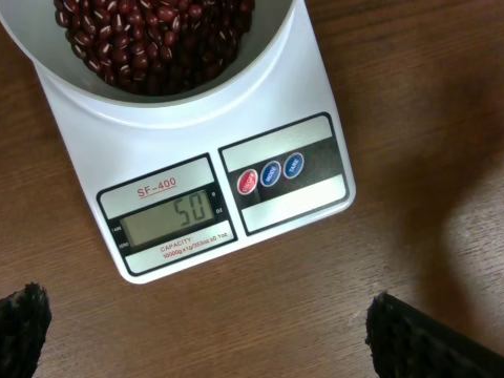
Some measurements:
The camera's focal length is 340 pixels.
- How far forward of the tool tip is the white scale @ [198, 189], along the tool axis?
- 108 mm
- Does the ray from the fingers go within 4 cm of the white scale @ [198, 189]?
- yes
